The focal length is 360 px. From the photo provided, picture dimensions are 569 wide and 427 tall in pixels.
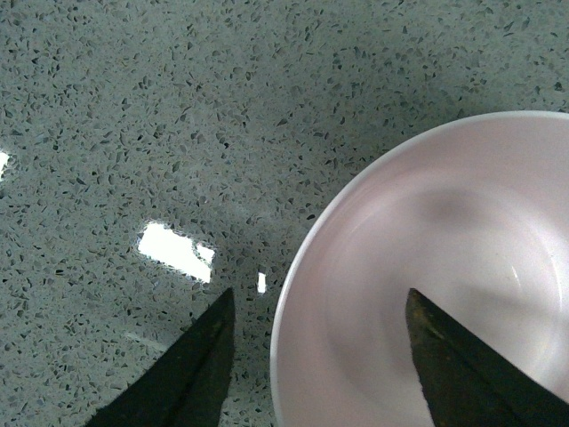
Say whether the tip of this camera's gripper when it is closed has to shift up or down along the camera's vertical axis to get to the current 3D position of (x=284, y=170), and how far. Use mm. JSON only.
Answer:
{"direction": "up", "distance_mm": 39}

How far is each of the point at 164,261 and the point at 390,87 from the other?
3.90 inches

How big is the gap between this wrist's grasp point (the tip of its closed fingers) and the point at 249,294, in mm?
32

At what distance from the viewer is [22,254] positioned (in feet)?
0.415

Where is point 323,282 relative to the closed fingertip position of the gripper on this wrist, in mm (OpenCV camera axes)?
(5, 0, 22)

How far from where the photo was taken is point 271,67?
0.122m

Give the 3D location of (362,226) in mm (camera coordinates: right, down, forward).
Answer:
(26, 3, 121)

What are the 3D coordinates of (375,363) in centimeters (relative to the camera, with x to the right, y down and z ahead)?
(3.1, 5.0, 12.2)

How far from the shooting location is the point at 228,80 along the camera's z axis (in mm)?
122

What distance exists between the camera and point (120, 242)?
12.5 centimetres

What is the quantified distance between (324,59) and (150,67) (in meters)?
0.060

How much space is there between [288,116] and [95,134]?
6.8cm

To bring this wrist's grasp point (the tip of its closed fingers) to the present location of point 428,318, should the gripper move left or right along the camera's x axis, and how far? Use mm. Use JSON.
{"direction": "right", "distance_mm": 27}

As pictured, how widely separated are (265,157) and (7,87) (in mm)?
95

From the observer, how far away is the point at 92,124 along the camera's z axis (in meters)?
0.124

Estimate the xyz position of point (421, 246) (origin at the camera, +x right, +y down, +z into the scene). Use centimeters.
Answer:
(4.7, 1.0, 12.1)

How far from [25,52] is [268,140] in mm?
92

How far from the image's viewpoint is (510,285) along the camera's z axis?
0.395 feet

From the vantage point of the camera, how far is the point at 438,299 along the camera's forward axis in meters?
0.121

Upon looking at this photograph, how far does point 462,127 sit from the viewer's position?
0.264 ft

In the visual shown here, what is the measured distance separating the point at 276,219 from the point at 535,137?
0.077m

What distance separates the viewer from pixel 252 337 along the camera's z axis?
0.126 m
